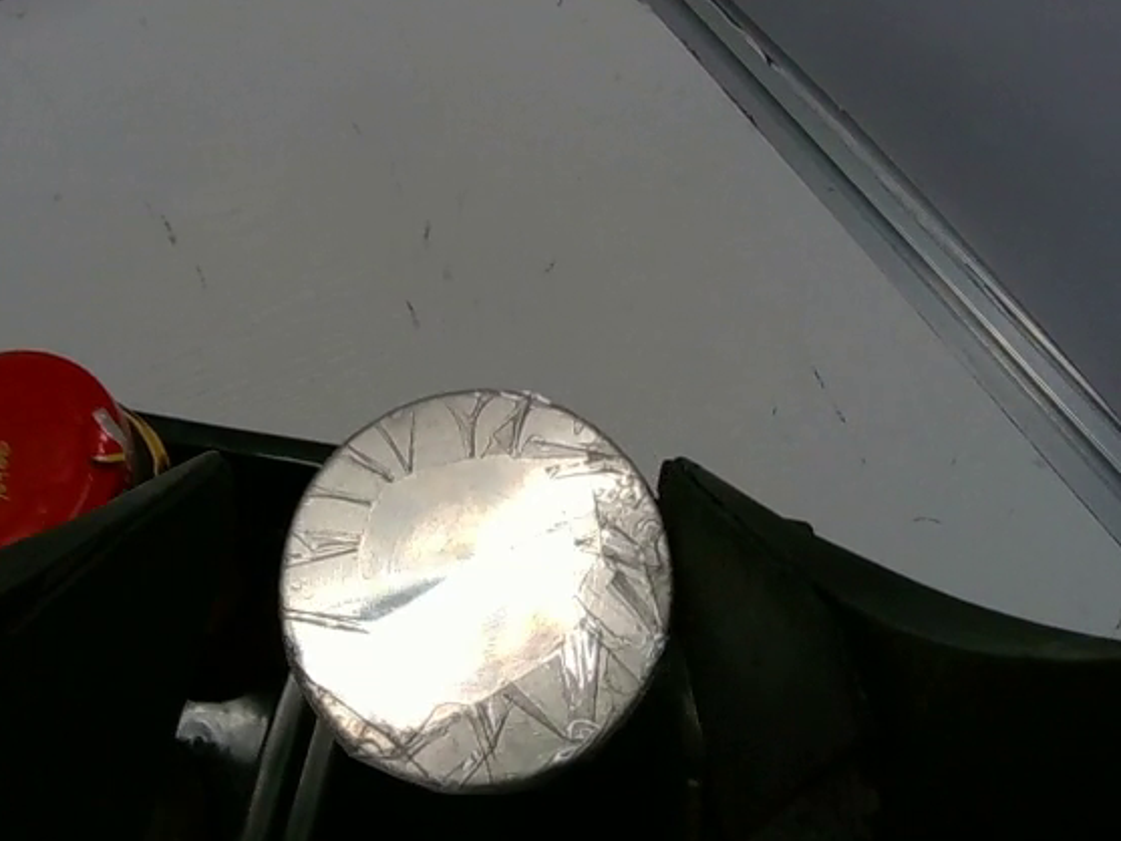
Query: Does the silver-lidded jar stretch wider than 30 millimetres? True or false?
Result: true
Query: Find the depth of the silver-lidded jar. A rough figure will do.
Result: roughly 133 millimetres
